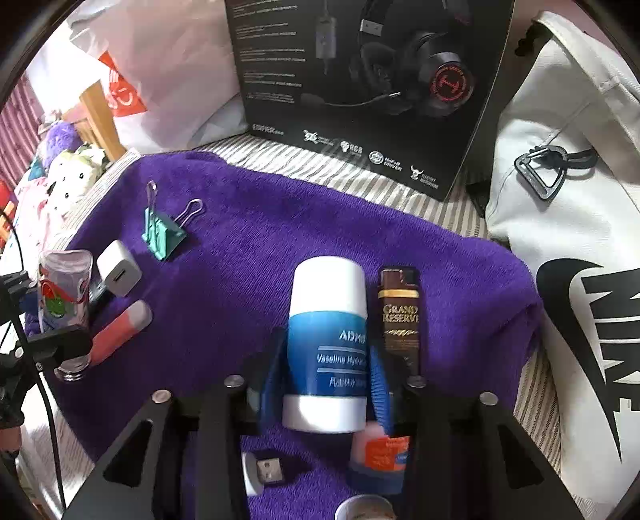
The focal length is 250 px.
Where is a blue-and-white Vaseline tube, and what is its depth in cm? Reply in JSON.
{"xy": [328, 344], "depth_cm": 9.3}
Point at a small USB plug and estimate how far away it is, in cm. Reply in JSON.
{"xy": [266, 472], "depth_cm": 8.4}
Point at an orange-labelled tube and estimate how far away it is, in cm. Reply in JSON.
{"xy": [382, 450], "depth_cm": 8.4}
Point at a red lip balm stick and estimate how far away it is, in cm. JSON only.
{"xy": [118, 334], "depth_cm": 11.7}
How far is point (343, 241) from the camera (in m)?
0.148
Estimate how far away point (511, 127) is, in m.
0.112
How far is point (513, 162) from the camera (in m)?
0.112
